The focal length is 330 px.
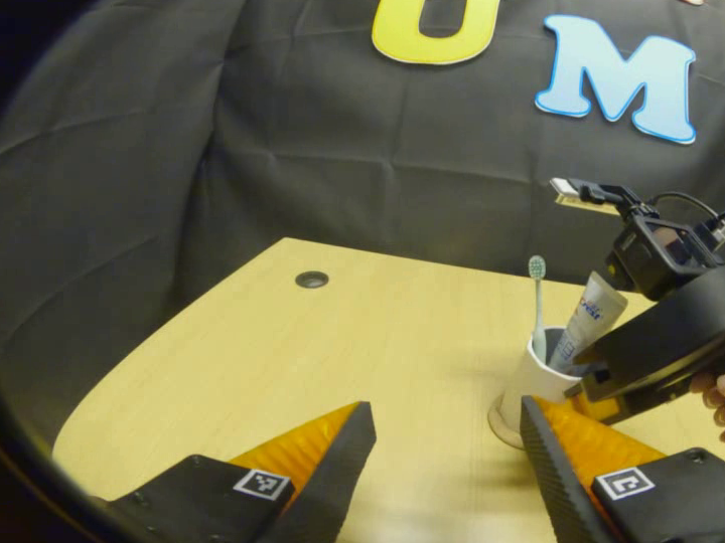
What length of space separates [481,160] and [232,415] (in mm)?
713

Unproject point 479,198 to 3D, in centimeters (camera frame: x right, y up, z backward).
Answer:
(26.5, 19.3, -68.7)

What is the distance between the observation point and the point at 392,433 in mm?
293

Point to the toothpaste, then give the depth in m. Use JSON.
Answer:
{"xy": [592, 317], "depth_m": 0.209}

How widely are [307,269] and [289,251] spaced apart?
0.10 metres

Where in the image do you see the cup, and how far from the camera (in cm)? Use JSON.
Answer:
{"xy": [537, 381], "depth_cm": 23.8}

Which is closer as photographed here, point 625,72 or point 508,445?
point 508,445

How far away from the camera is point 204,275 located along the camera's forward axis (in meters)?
1.06

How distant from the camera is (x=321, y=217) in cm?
82.9

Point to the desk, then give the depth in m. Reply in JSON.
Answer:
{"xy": [371, 332], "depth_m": 0.451}

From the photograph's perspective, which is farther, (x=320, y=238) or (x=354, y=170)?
(x=320, y=238)

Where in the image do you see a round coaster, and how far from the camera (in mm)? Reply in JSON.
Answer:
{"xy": [502, 427], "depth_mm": 283}

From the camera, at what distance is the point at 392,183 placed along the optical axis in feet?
2.44

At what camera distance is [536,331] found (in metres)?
0.26

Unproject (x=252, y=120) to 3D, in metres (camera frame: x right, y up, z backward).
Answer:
(-0.342, 0.465, -0.784)

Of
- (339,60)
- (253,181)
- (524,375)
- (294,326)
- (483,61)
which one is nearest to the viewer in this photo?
(524,375)

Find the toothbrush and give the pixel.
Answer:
(539, 302)

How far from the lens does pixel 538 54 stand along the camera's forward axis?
49.2 centimetres

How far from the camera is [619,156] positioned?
0.51 meters

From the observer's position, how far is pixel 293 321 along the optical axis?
468mm

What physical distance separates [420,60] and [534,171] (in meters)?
0.42

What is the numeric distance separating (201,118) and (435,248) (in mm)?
815
